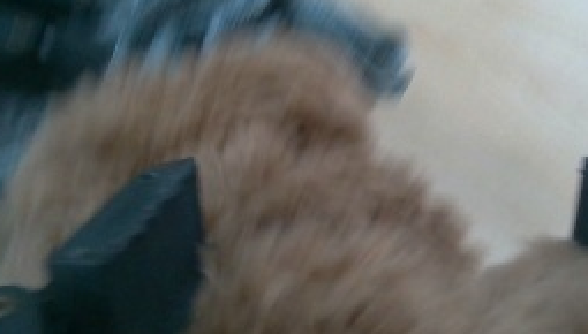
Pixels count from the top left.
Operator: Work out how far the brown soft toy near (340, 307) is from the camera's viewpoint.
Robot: 8.6 centimeters
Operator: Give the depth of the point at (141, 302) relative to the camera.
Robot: 7.4 centimeters
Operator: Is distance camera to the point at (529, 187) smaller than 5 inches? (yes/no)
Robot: no
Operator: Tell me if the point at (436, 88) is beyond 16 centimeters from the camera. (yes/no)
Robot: yes
